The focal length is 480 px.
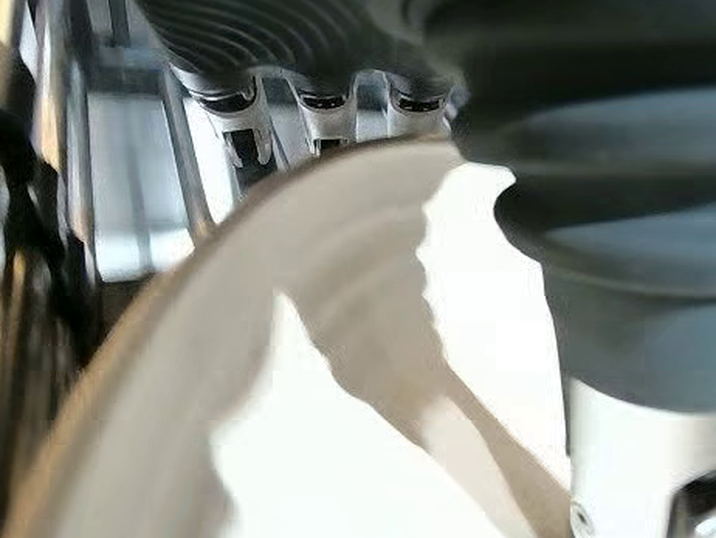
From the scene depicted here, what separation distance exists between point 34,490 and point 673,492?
0.098 meters

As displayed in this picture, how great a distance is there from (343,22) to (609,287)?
6.8 cm

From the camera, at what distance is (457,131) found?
0.067 meters

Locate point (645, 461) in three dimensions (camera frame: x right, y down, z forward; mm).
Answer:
(45, 30, 74)

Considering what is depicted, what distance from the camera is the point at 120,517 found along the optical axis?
0.074 metres

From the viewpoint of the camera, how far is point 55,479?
67mm

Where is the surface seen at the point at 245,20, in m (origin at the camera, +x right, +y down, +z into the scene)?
(-0.020, -0.045, 0.094)

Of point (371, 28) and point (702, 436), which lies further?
point (371, 28)

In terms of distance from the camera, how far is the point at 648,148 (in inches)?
1.99

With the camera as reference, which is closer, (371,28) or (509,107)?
(509,107)

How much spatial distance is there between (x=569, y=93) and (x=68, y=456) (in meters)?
0.081

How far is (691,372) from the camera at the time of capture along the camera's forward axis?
62 mm

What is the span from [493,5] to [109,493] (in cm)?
8.4

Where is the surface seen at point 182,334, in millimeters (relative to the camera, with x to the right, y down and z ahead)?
(-34, 13, 93)

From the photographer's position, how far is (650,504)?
7.8 centimetres

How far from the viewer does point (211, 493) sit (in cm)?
9.2

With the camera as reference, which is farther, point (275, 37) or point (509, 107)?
point (275, 37)

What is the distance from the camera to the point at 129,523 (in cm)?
7.5

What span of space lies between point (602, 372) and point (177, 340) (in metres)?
0.074

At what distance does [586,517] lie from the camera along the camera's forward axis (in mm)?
90
